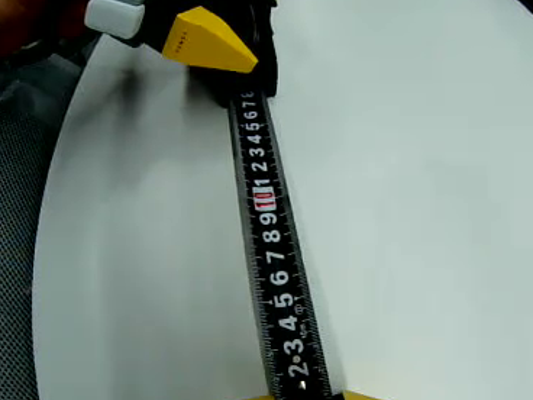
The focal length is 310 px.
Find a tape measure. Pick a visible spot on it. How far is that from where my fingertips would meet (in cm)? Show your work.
Where the fingertips would meet: pixel (317, 382), depth ≈ 12.5 cm
Tape measure: pixel (291, 344), depth ≈ 11.3 cm
Forward = object depth - fingertip depth = 11.3 - 12.5 = -1.2 cm
Right of the fingertips ≈ -1.0 cm
Down from the fingertips ≈ -2.3 cm
Total distance = √(forward² + right² + down²) = √((-1.2)² + (-1.0)² + (-2.3)²) = 2.8 cm
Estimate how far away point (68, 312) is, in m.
0.140
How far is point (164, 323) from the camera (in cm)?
13.8
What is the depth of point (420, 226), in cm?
14.9
